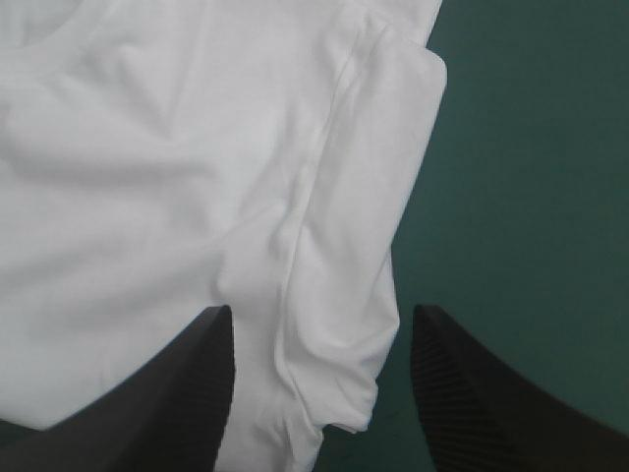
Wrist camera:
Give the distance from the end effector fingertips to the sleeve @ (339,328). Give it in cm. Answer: 14.2 centimetres
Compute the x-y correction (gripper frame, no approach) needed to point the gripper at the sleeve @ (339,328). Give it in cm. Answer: Right: 1.2 centimetres, down: 7.7 centimetres
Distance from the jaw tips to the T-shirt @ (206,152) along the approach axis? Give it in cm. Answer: 17.8 centimetres
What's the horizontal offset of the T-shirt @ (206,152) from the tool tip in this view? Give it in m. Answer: Left: 0.065 metres
